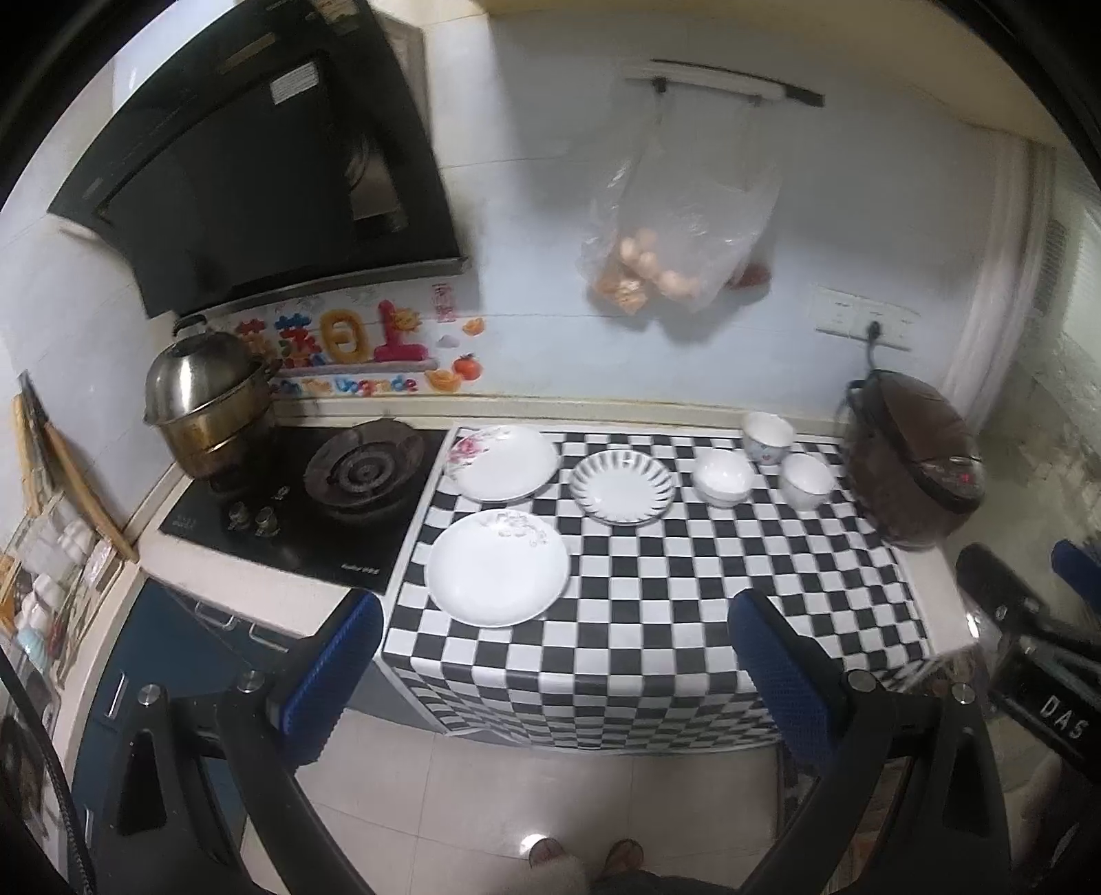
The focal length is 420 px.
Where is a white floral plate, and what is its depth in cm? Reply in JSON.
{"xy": [499, 566], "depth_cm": 61.0}
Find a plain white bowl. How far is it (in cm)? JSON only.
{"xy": [808, 480], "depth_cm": 66.2}
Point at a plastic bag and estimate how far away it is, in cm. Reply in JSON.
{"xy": [682, 209], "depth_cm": 54.3}
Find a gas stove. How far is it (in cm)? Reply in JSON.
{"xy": [330, 508], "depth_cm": 65.1}
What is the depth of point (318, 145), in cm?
35.0
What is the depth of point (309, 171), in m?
0.378
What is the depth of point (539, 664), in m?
0.495
